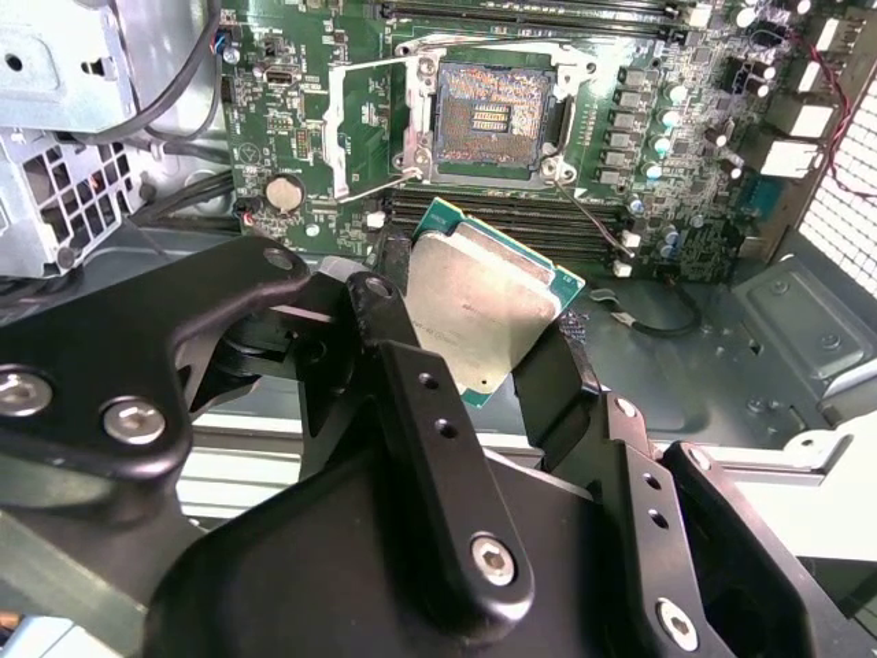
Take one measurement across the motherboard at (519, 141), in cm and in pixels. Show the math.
Physical span ≈ 30.6 cm
Edges: (230, 141), (824, 141)
Span in the image = 824 − 230 = 594 px
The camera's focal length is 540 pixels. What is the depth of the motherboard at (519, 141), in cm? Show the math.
Distance from the camera = focal length × physical span ÷ span in the image = 540 × 30.6 ÷ 594 = 27.8 cm
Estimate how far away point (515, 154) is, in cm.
29.7
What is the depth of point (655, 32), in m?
0.261
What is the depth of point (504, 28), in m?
0.260
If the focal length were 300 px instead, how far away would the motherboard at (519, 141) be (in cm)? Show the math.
Distance from the camera = focal length × physical span ÷ span in the image = 300 × 30.6 ÷ 594 = 15.5 cm
